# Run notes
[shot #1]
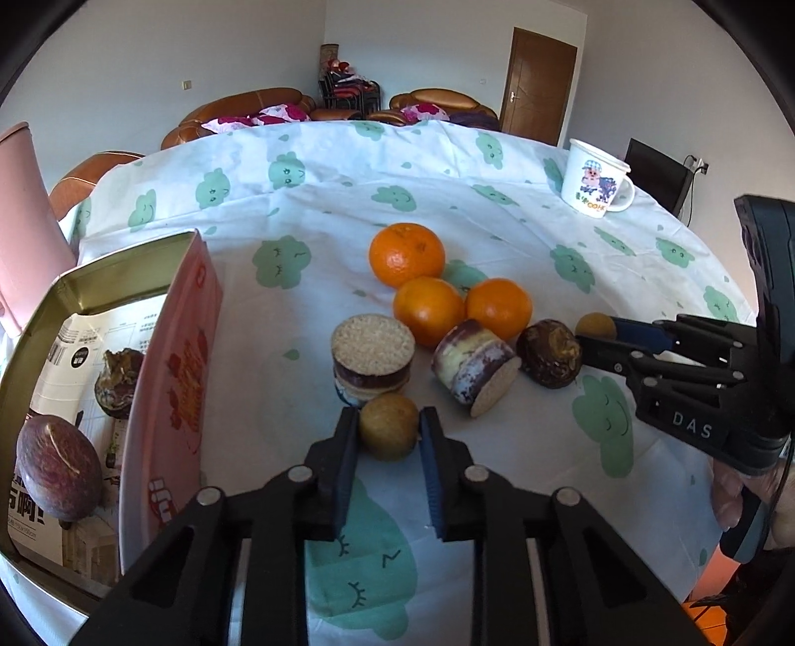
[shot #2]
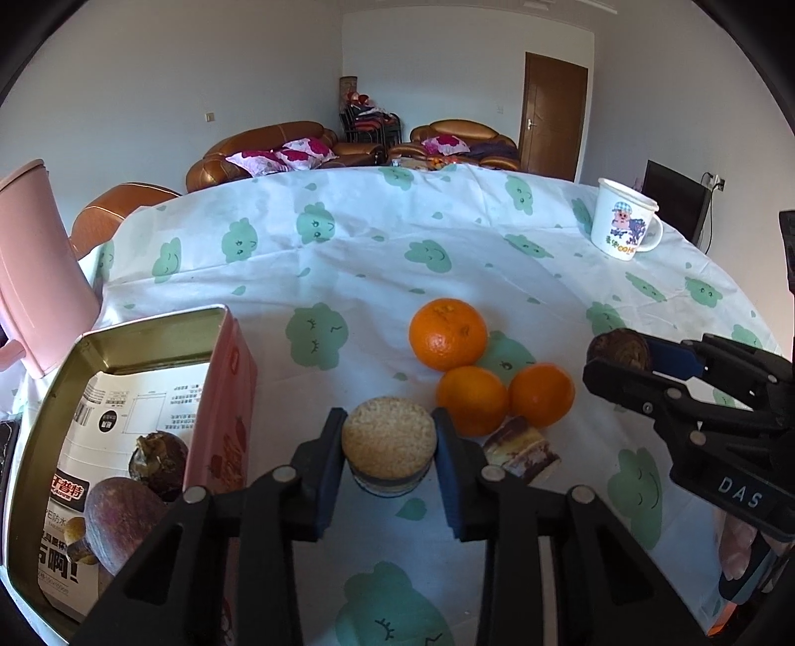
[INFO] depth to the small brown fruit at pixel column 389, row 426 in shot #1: 11 centimeters
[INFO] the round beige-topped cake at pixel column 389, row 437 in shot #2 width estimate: 3 centimeters
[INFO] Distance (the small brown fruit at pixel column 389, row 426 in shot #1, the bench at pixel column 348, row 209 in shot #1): 22 centimeters
